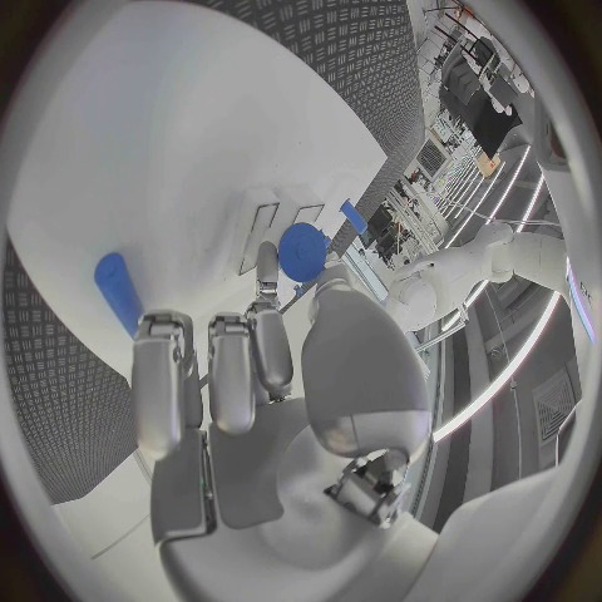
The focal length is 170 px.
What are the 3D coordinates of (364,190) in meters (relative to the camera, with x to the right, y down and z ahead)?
(0.124, -0.158, 0.263)

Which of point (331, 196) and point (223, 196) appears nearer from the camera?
point (223, 196)

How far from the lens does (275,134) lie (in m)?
0.076

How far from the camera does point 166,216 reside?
62 mm

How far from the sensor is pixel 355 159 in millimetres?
161

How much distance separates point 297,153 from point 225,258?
0.264 feet

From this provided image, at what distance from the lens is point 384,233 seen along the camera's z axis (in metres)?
1.609

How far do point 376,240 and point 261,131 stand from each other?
1.957 meters

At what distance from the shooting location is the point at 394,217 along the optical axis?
142.7 centimetres

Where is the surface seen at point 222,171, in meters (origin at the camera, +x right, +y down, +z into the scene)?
(-0.036, -0.051, 0.070)

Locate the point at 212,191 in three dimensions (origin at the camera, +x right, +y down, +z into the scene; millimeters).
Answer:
(-42, -45, 74)

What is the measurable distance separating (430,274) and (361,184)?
0.200 m

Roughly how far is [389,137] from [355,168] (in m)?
0.099

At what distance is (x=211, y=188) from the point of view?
0.072 m

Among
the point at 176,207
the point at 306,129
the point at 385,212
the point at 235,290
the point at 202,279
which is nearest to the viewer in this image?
the point at 176,207

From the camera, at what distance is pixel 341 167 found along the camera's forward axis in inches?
6.04

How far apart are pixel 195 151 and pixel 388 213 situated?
1.843 m

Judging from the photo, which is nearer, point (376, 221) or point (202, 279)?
point (202, 279)

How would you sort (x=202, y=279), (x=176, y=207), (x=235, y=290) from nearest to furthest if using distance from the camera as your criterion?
(x=176, y=207), (x=202, y=279), (x=235, y=290)

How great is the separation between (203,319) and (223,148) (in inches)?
5.12

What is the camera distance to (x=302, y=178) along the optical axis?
122mm

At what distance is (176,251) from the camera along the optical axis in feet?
0.261
